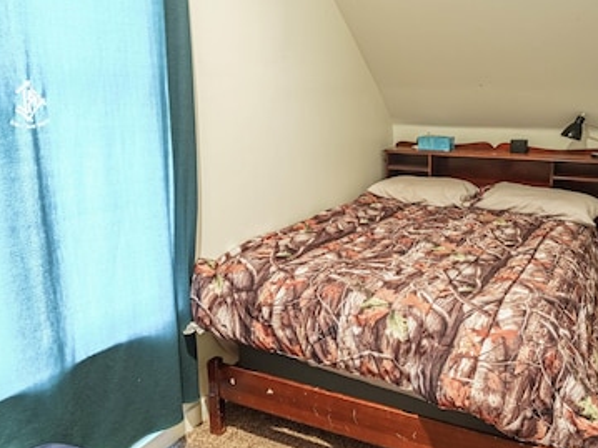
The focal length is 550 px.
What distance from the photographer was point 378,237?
106 inches

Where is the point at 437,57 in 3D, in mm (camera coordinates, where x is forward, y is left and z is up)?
(3157, -836, 1005)

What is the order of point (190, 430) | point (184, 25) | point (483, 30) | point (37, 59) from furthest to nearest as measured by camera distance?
1. point (483, 30)
2. point (190, 430)
3. point (184, 25)
4. point (37, 59)

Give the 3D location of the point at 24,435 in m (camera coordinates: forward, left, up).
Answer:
(1.76, 0.79, -0.61)

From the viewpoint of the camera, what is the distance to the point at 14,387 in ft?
5.64

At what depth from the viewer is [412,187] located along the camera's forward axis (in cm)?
344

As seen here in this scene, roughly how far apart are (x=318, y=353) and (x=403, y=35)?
79.0 inches

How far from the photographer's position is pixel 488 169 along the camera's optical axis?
366cm

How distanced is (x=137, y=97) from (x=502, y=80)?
2217mm

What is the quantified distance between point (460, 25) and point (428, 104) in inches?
32.4

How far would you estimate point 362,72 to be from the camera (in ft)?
11.3

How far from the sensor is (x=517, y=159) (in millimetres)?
3385

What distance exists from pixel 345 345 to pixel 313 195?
1.33 metres

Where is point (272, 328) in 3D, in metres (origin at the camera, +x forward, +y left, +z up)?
(2.05, 0.09, -0.38)

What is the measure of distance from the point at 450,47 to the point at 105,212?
7.01 ft

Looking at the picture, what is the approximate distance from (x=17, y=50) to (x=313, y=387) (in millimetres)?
1495

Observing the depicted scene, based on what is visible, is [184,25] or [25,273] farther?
[184,25]

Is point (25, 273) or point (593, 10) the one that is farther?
point (593, 10)

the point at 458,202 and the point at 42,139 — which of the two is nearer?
the point at 42,139

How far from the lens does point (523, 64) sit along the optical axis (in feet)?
9.75

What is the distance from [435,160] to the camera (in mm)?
3793

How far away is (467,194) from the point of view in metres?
3.37

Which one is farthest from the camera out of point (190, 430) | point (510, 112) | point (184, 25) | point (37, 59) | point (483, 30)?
point (510, 112)
